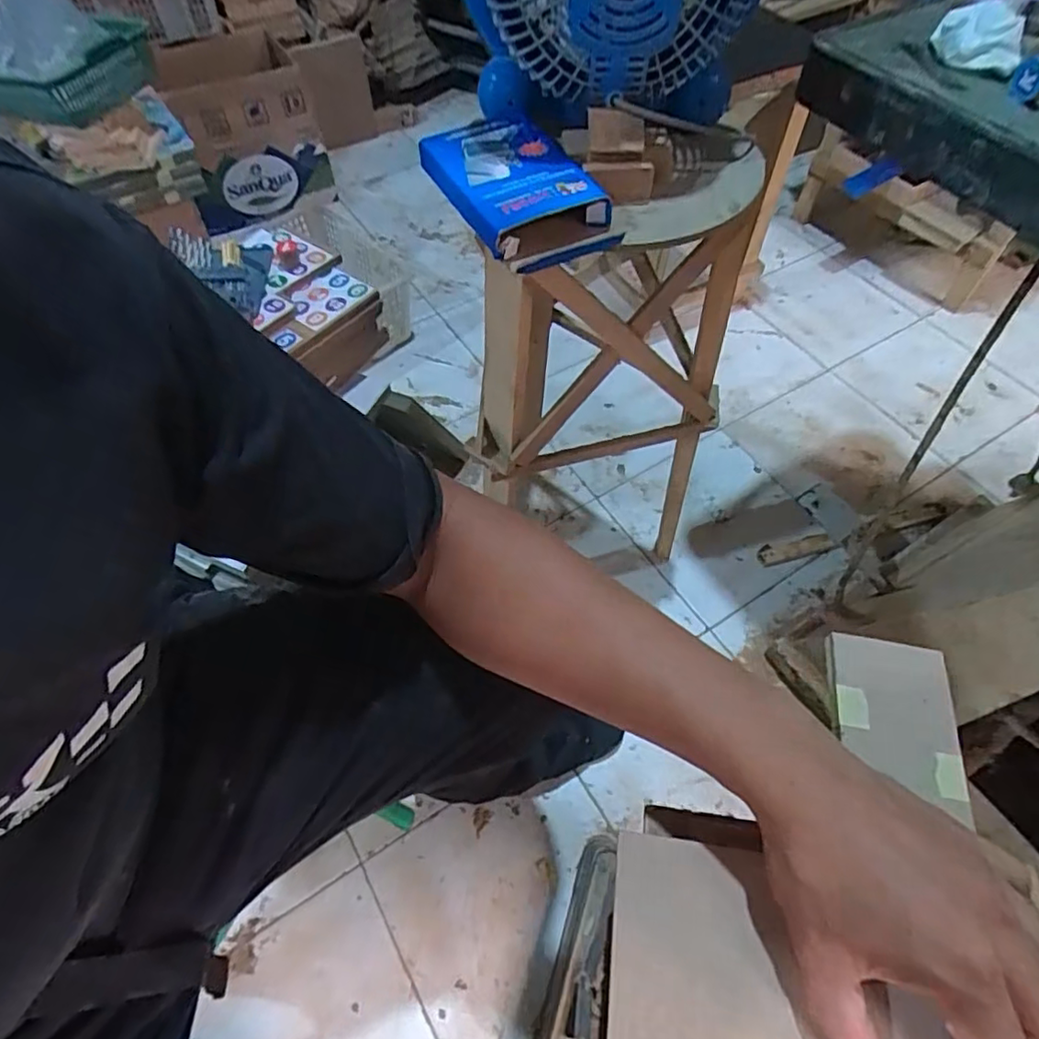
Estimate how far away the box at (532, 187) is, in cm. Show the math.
Opposite edges: (418, 144), (622, 238)
Real size ~ 17.3 cm
Apparent size = sqrt((622 - 418)**2 + (238 - 144)**2) = 225 px
Focal length ~ 610 px
Depth = focal length * real size / apparent size = 610 * 17.3 / 225 = 46.9 cm
